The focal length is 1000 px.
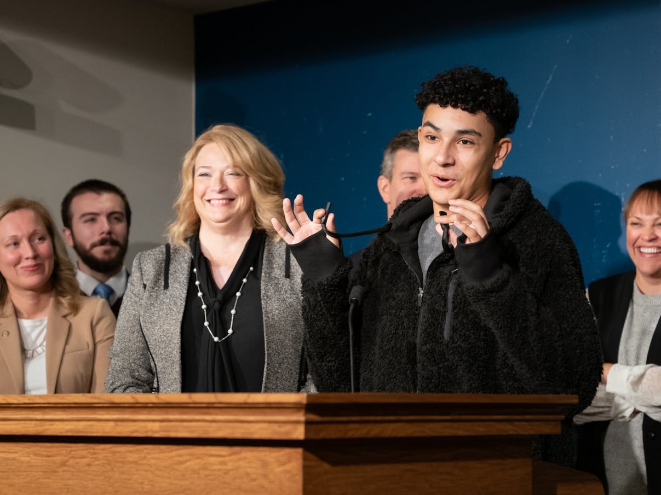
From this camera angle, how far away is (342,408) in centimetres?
133

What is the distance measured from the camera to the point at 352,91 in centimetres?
511

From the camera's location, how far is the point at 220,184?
270cm

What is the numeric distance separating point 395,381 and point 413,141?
75.5 inches

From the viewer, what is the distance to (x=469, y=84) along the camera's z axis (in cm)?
202

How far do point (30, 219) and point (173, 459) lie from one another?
2.47m

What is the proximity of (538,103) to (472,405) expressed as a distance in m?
3.17

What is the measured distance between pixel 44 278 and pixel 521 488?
242 centimetres

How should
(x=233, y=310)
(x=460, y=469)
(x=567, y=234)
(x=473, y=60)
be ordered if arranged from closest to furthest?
(x=460, y=469) → (x=567, y=234) → (x=233, y=310) → (x=473, y=60)

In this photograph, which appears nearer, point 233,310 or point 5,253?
point 233,310

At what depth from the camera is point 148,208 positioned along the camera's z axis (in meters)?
5.53

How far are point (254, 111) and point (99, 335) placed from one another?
7.45 feet

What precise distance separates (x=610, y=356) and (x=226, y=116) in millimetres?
2842

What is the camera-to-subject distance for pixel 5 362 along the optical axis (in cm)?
337

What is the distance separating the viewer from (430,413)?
4.68 ft

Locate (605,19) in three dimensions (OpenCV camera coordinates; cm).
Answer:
(118, -98, 427)

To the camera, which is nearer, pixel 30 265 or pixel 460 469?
pixel 460 469

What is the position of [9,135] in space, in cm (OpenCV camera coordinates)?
(-157, -55, 491)

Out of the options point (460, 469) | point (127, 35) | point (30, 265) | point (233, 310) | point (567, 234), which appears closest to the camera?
point (460, 469)

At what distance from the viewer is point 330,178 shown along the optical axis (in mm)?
5146

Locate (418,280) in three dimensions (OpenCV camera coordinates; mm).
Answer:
(176, 67, 1997)

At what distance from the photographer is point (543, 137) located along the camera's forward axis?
14.4 ft

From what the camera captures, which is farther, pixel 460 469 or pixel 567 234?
pixel 567 234
